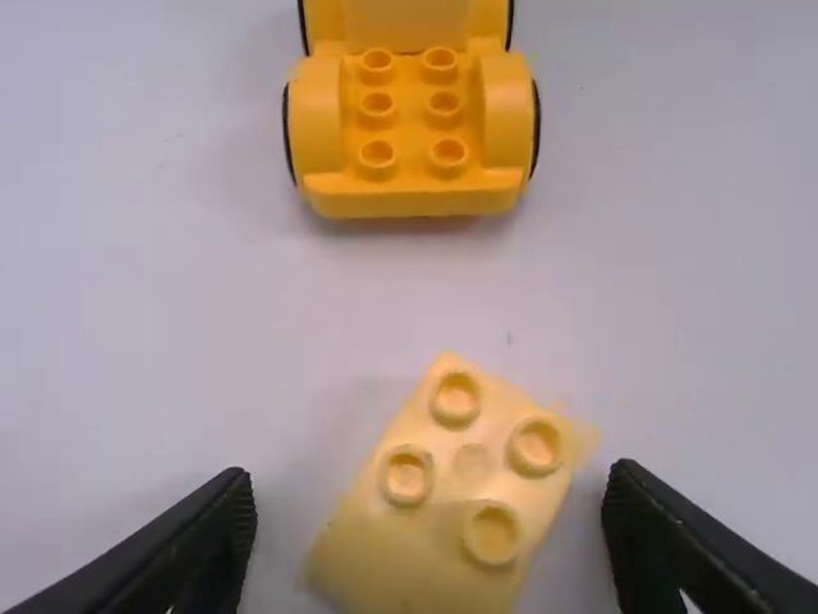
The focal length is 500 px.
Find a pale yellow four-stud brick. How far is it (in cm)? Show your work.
Pixel: (467, 467)
Edge pixels: (364, 463), (532, 558)
Apparent span = √((532 - 364)² + (558 - 463)²) = 193 px
True span ≈ 3.2 cm
Depth = focal length × true span / apparent span = 500 × 3.2 / 193 = 8.3 cm
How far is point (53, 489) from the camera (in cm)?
10.3
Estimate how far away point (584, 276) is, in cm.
12.7
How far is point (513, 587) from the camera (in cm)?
8.0
